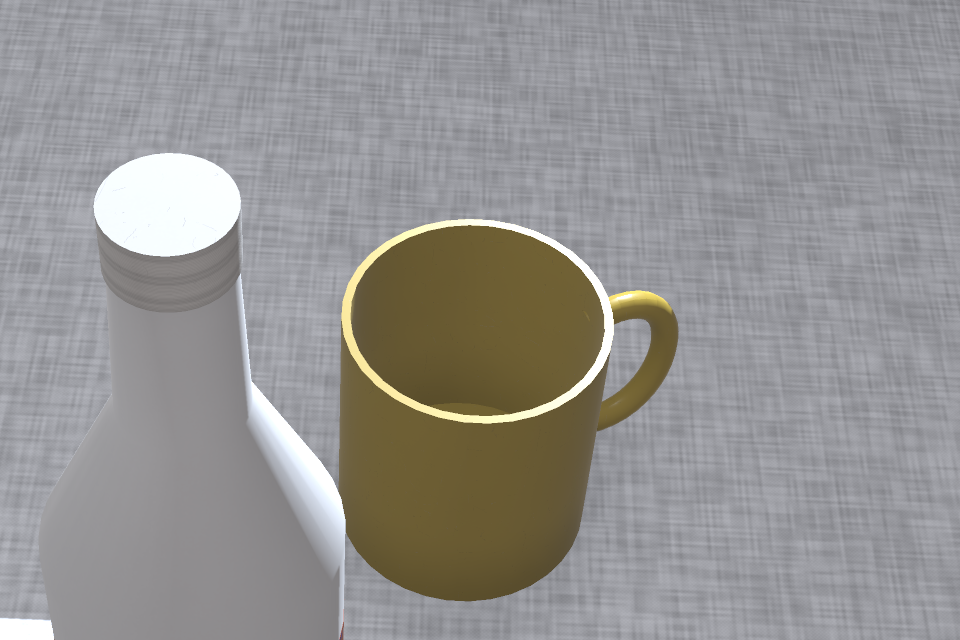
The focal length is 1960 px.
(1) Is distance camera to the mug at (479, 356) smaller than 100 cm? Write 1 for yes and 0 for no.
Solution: 1
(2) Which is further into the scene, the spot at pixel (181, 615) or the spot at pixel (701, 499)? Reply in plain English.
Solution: Seen from the camera, of the spot at pixel (181, 615) and the spot at pixel (701, 499) the further one is the spot at pixel (701, 499).
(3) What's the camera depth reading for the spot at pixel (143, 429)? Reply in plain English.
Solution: The spot at pixel (143, 429) sits 43.6 cm from the camera.
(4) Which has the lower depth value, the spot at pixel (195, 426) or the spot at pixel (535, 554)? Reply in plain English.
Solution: Of the two, the spot at pixel (195, 426) and the spot at pixel (535, 554), the one nearest the camera is the spot at pixel (195, 426).
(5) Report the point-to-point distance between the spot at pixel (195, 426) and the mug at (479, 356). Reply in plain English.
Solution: Between the spot at pixel (195, 426) and the mug at (479, 356), the distance is 30.7 cm.
